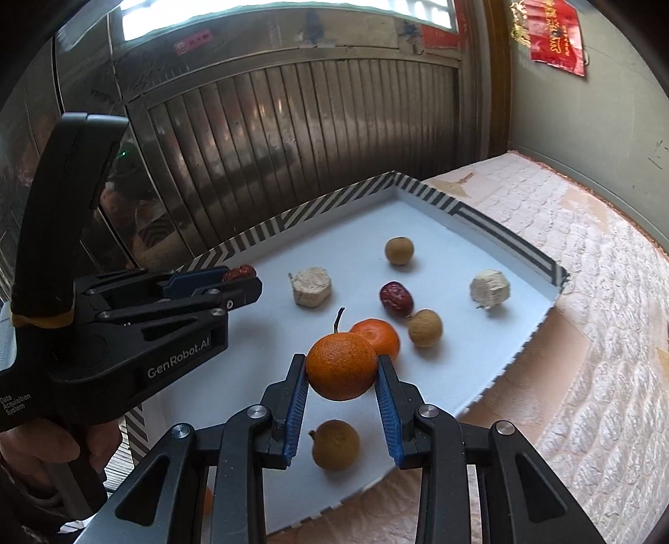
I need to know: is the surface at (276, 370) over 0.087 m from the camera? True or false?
True
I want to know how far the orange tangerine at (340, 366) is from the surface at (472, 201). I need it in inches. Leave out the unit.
11.6
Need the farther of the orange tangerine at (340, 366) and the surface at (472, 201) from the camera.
surface at (472, 201)
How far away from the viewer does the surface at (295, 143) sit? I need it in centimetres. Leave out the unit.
31.4
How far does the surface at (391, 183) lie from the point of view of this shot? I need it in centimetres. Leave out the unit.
28.2
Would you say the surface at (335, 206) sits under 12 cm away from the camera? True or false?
False
